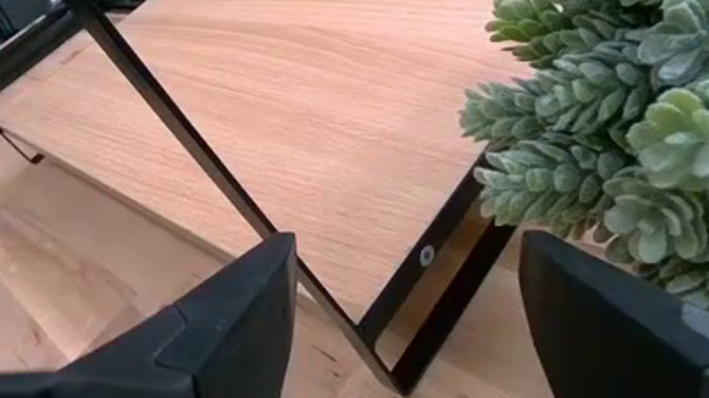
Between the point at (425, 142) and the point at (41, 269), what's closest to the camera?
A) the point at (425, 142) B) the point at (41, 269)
A)
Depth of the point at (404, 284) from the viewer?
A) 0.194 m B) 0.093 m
A)
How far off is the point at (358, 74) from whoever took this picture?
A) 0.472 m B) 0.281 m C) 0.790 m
B)
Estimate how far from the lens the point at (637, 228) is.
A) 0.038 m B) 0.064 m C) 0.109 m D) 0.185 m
C)
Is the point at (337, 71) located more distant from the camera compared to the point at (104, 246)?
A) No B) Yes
A)
